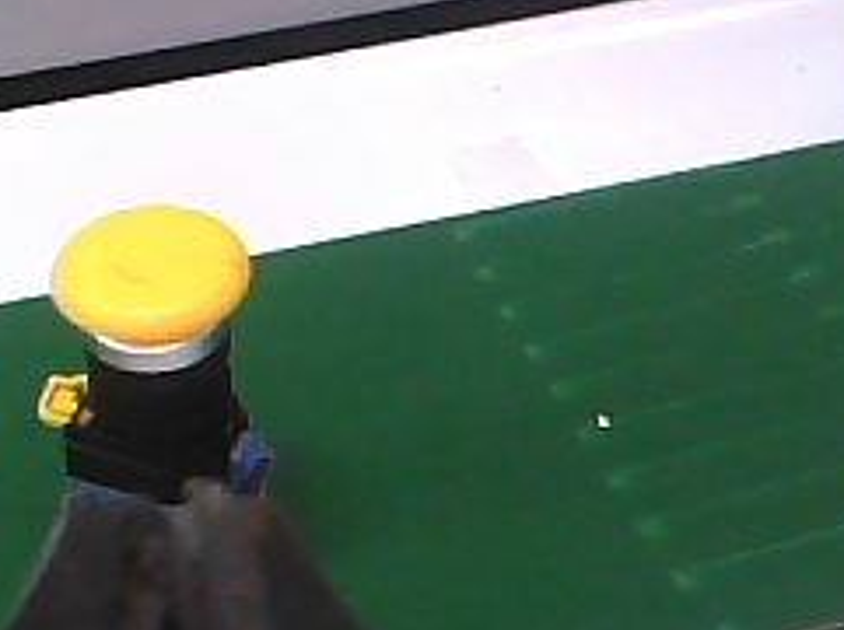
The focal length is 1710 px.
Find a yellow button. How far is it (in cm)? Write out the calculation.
Pixel: (152, 274)
Opposite edges: (54, 278), (246, 278)
Apparent size = 246 − 54 = 192 px
Physical size ≈ 3.7 cm
Depth = focal length × physical size / apparent size = 1710 × 3.7 / 192 = 33.0 cm
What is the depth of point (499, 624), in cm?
34.1
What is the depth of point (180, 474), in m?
0.349
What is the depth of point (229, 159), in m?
0.598
